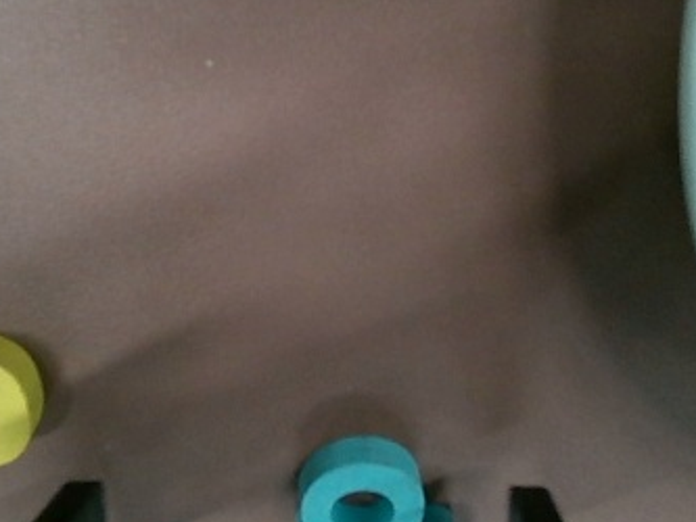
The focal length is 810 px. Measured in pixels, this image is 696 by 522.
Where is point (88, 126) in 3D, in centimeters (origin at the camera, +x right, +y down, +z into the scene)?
(-4.1, -2.2, 13.0)

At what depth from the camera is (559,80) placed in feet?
0.425

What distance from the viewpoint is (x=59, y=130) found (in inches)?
5.10

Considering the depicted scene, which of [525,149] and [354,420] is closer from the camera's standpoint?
[525,149]

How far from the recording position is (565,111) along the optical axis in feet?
0.432

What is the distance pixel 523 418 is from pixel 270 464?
5.0cm

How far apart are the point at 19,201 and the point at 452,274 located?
0.074 meters

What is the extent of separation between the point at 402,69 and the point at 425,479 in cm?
8.2

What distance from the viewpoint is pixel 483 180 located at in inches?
5.36

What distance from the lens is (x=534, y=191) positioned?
137mm

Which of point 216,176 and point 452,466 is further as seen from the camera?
point 452,466

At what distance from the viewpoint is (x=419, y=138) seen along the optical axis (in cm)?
13.3

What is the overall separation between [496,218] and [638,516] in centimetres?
7.6

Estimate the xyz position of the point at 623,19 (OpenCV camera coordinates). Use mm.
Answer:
(44, -38, 126)

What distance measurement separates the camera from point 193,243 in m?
0.139

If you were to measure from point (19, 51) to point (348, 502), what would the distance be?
10.2 centimetres

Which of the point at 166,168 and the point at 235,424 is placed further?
the point at 235,424

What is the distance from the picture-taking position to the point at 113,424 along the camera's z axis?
0.503 ft

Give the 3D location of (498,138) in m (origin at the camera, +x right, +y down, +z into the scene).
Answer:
(0.025, -0.020, 0.133)

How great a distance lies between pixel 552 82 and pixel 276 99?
0.045m

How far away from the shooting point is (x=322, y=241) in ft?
0.458
